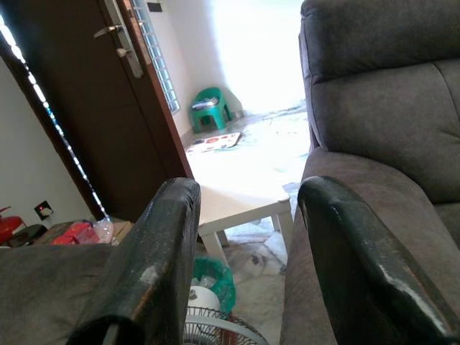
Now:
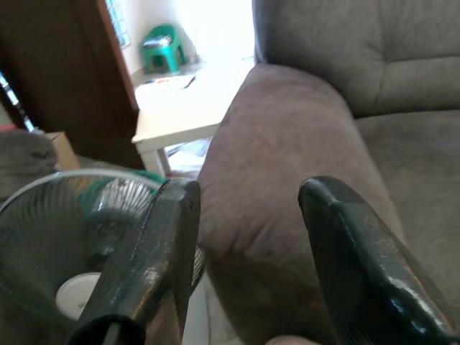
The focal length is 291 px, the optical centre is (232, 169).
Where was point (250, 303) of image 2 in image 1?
out of view
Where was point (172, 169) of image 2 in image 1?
[228, 239]
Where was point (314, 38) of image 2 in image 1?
[379, 127]
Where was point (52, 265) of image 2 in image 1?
out of view
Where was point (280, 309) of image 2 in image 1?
out of view
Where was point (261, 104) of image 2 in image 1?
hidden
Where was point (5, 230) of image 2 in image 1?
out of view
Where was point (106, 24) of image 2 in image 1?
[165, 115]
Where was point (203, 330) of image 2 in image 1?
out of view
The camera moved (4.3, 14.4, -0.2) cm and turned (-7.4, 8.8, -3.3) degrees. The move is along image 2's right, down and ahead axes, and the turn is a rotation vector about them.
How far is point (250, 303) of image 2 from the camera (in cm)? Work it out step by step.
Same point in image 1: out of view, so can't triangulate
Depth by eye ≈ 44.1 cm
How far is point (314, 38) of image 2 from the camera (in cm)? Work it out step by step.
Same point in image 1: (379, 127)
Lens distortion: small
Without the rotation = (379, 127) rotated by (7.4, -8.8, 3.3) degrees = (332, 99)
Parallax in y = 99 - 38 = 61 px
Pixels from centre = 99 - 169 = -70 px
Depth = (focal length * move down - pixels from centre * move ahead) / parallax = (291 * 14.4 - (-70) * (-0.2)) / 61 = (4190.4 - 14) / 61 = 4176.4 / 61 = 68.5 cm
